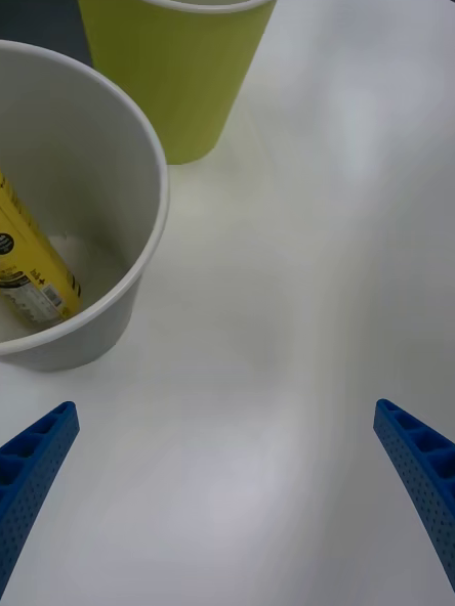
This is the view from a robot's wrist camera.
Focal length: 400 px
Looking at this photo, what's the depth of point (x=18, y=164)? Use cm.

34.9 centimeters

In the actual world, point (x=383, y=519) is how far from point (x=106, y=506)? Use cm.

29.5 centimeters

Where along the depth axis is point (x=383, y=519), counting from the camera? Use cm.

44.0 centimeters

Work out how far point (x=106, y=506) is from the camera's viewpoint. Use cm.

39.0 centimeters

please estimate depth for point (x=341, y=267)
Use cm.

53.0 centimeters

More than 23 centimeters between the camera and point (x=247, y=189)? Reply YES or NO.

YES

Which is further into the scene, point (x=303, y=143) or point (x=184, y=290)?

Point (x=303, y=143)

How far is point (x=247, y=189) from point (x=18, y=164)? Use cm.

28.4 centimeters

